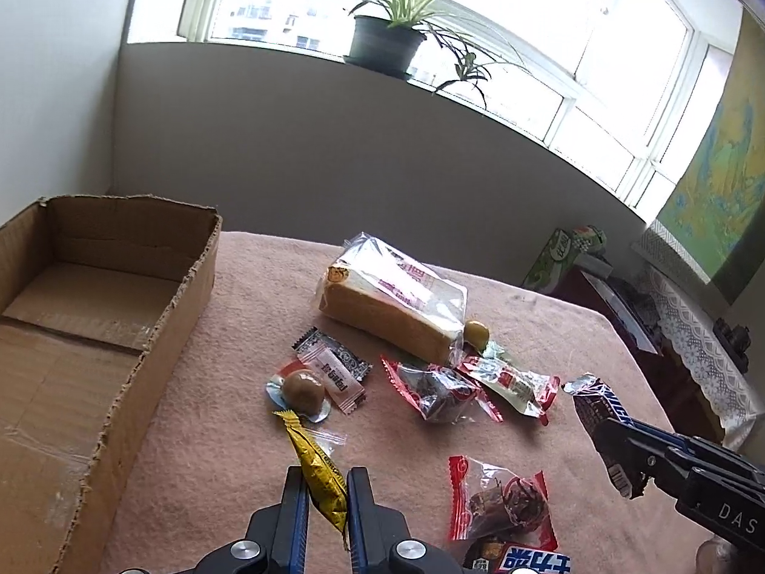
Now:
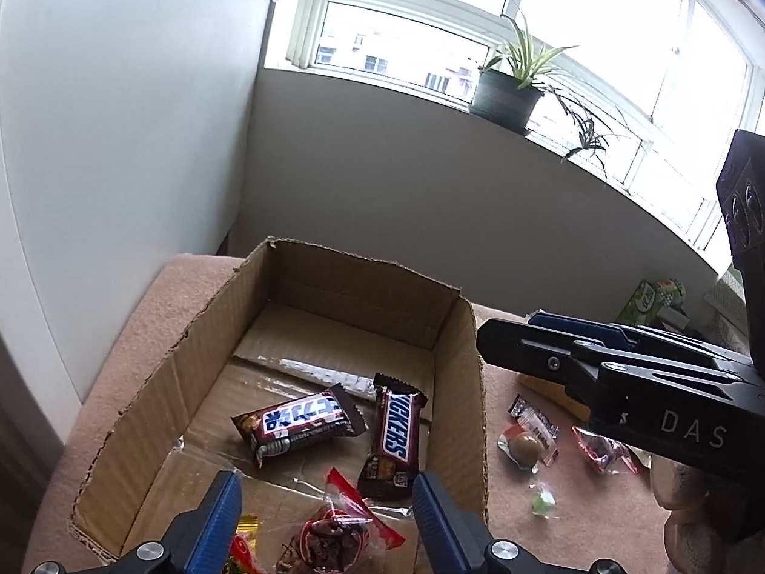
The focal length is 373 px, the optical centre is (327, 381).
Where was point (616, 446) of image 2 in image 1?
[458, 387]
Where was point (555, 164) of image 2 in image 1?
[440, 107]
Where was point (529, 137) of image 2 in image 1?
[410, 81]
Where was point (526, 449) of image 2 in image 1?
[296, 389]
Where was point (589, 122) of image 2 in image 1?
[470, 54]
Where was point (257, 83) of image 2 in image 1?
[120, 59]
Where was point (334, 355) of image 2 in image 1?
[90, 303]
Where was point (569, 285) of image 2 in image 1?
[469, 235]
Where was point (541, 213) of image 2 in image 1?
[429, 159]
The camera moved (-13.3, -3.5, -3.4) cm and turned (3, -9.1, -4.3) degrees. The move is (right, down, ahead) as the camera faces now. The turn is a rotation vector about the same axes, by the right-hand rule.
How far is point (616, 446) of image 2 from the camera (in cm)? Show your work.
In image 1: (458, 387)
Lens distortion: too large to triangulate
Estimated depth ≈ 24.7 cm
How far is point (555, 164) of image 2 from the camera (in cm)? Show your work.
In image 1: (440, 107)
Lens distortion: too large to triangulate
Estimated depth ≈ 59.9 cm
